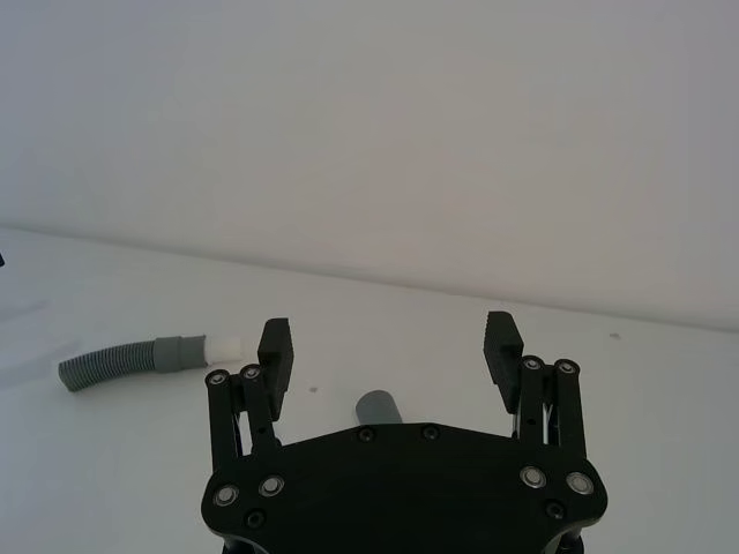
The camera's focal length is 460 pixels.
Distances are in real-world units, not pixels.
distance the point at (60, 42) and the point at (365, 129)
29.7 cm

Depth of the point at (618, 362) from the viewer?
37.2 cm

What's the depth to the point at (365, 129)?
40.0 cm

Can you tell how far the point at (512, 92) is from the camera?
35.5 cm

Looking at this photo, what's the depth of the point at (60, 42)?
41.7 cm

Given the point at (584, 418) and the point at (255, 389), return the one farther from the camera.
The point at (584, 418)

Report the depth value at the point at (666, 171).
35.7 cm

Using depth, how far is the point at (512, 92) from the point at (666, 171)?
13.8 cm

